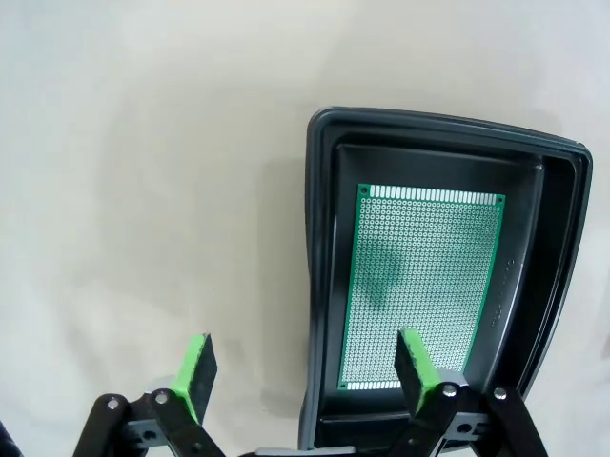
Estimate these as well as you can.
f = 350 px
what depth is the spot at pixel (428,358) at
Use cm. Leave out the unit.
11.6
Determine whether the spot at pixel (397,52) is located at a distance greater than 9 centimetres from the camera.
yes
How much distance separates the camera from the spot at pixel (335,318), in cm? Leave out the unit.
17.6
